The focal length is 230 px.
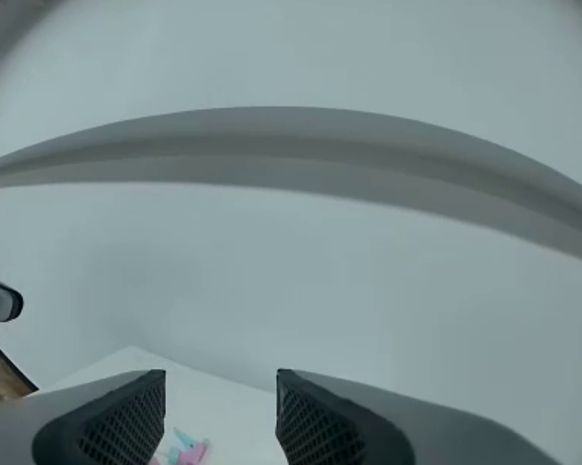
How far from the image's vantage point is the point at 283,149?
667mm

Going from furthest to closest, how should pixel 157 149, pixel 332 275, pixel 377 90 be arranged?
pixel 157 149
pixel 332 275
pixel 377 90

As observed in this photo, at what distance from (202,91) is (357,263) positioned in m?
0.601

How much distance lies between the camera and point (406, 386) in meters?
0.571

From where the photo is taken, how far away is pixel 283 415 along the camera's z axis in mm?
85

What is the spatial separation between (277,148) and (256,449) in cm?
74.6

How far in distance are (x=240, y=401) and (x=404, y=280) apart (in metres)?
0.528

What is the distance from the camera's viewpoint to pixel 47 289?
69.2cm

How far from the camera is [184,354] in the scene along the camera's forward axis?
2.021 ft

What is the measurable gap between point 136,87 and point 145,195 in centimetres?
36.2

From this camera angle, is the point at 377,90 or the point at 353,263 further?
the point at 353,263

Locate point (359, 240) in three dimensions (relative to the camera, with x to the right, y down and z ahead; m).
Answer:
(0.180, 0.020, 0.626)

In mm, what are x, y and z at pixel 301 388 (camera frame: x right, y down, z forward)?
(7, 59, 79)

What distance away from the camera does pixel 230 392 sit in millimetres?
512

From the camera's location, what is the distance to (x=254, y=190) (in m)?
0.660

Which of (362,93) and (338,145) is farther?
(338,145)

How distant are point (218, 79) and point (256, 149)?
0.726 ft

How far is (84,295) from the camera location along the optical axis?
0.671 meters

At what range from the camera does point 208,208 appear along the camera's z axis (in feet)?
2.180

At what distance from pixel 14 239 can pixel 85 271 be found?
0.816 meters

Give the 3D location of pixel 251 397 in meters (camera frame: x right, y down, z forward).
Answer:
(-0.082, 0.435, 0.517)

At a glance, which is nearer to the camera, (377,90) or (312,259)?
(377,90)

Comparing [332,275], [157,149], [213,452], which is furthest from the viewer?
[157,149]
